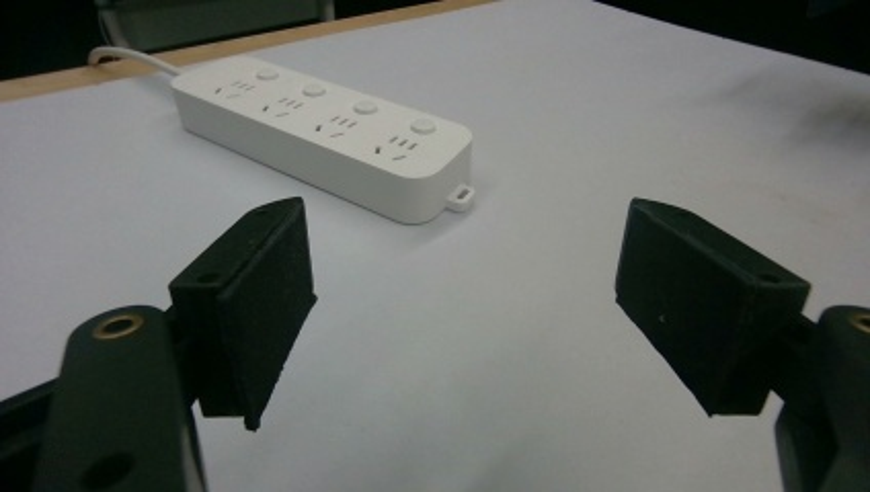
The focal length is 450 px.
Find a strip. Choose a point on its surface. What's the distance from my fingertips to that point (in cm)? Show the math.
Where the fingertips would meet: pixel (454, 226), depth ≈ 10.8 cm
Strip: pixel (323, 132), depth ≈ 25.8 cm
Forward = object depth − fingertip depth = 25.8 − 10.8 = 15.0 cm
Right of the fingertips ≈ -7.0 cm
Down from the fingertips ≈ -6.2 cm
Distance = √(forward² + right² + down²) = √(15.0² + (-7.0)² + (-6.2)²) = 17.7 cm
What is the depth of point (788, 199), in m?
0.29
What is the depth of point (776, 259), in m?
0.24
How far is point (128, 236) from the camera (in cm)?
23.3
